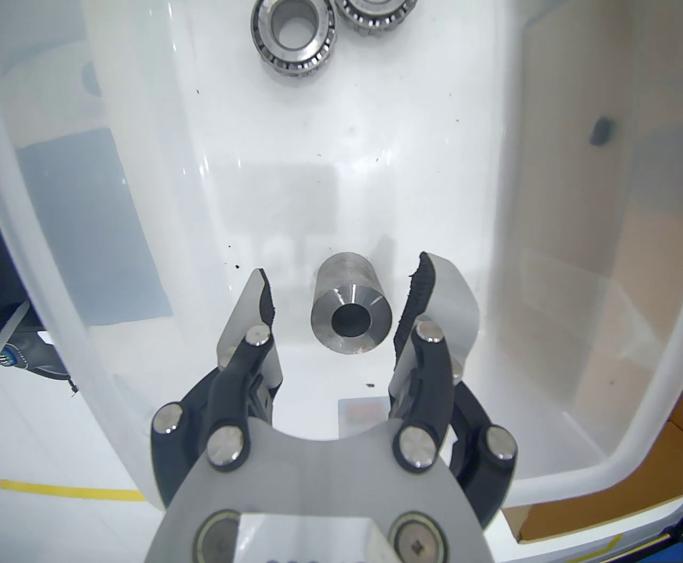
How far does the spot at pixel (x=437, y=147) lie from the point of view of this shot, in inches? Roughly 5 inches.
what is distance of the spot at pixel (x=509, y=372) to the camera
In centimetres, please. Roughly 16 centimetres.
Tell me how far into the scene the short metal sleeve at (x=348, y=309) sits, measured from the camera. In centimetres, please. Roughly 12 centimetres.
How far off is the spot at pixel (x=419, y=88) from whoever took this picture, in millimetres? Roughly 126 millimetres.
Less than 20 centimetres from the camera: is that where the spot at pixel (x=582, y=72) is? Yes.
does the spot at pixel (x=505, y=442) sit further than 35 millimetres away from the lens Yes.
